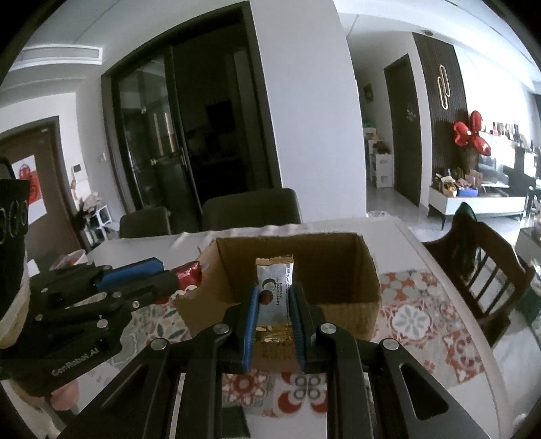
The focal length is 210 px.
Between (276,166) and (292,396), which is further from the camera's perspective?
(276,166)

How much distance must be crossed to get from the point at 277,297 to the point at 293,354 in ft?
0.484

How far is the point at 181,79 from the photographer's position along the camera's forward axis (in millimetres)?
1238

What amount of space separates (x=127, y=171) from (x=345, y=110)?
195.1 cm

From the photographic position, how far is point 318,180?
138.1 cm

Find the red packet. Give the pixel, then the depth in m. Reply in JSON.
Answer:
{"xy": [188, 274], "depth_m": 0.147}

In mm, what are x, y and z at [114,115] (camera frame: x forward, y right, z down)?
(1331, -1545, -1131)

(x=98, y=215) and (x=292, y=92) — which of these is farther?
(x=98, y=215)

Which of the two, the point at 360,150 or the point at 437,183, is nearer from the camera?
the point at 360,150

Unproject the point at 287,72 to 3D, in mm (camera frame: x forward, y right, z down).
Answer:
(1059, 89, -1041)

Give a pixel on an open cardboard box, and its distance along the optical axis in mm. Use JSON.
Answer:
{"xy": [338, 263], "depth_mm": 311}

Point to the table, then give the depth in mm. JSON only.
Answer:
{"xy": [389, 226], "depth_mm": 582}

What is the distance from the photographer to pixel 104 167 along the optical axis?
1504mm

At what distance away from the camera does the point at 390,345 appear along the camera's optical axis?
0.062 meters

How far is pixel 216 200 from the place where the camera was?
0.773m

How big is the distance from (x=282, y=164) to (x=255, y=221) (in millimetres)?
745

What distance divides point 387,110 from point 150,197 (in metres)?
3.665

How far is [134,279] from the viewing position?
130mm

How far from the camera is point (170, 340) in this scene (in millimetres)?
326

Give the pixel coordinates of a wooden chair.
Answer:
[499,248]

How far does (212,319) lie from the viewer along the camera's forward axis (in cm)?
21.1
